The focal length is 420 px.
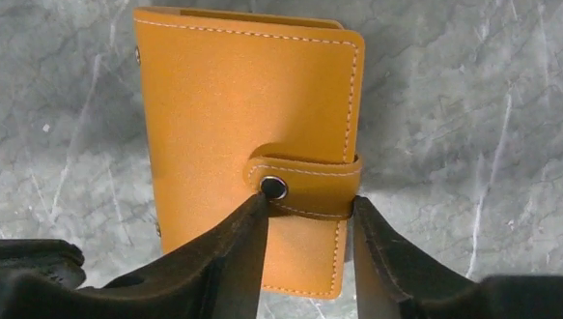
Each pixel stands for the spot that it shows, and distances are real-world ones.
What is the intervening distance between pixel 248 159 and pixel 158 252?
0.282 ft

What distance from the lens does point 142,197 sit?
0.19 m

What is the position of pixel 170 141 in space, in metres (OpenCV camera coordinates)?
(-0.039, -0.006, 0.153)

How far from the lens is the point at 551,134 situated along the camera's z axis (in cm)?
13.0

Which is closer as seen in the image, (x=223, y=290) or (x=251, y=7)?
(x=223, y=290)

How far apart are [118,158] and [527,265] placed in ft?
0.56

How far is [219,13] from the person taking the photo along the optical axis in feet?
0.44

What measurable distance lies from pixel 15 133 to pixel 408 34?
0.573 feet

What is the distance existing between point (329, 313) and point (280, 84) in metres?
0.11

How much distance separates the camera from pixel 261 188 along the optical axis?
146 millimetres

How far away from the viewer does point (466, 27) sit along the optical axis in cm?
12.5

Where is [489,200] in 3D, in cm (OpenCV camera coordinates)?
(7.6, 1.5, 14.5)

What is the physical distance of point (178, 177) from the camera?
0.16m

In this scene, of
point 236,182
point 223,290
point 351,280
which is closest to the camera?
point 223,290

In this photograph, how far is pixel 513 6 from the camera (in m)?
0.12

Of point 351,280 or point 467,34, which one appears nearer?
point 467,34

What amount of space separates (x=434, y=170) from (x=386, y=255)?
7.0 centimetres

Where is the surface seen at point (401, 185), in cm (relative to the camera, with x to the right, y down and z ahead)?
(4.5, 1.0, 15.3)

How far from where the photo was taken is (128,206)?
0.20 metres

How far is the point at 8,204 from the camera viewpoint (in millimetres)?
219

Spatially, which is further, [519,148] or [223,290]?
[519,148]

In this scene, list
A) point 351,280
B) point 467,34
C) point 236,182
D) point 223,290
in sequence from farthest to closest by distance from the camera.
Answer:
point 351,280
point 236,182
point 467,34
point 223,290
